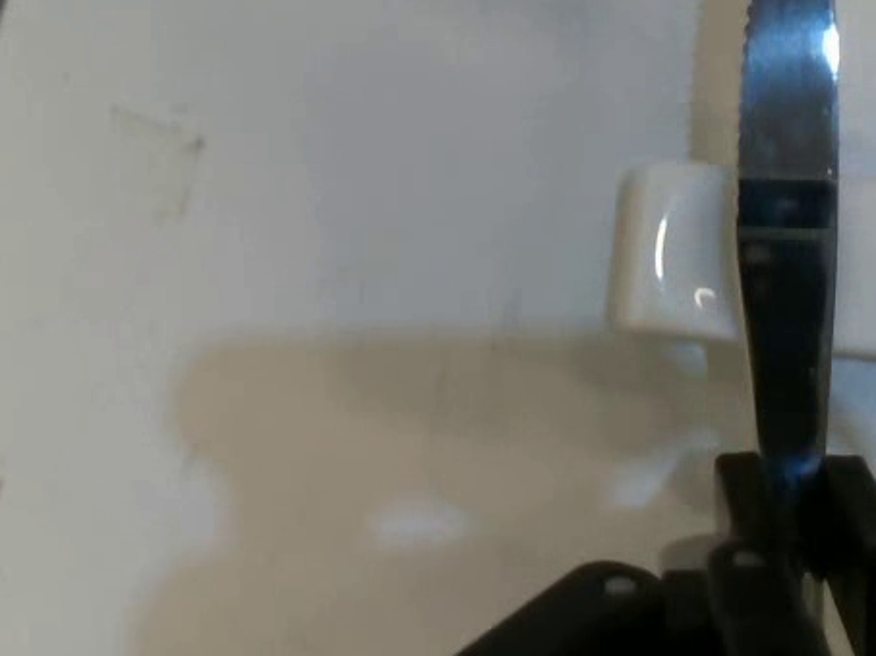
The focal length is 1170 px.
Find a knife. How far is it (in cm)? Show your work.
Pixel: (786, 144)
Endpoints: (737, 160), (838, 160)
Size in pixels = 838 - 737 = 101 px
Physical size: about 1.3 cm
Distance = focal length * physical size / size in pixels = 1170 * 1.3 / 101 = 15.1 cm
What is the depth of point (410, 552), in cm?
22.4
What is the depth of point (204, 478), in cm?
22.6
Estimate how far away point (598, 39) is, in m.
0.223
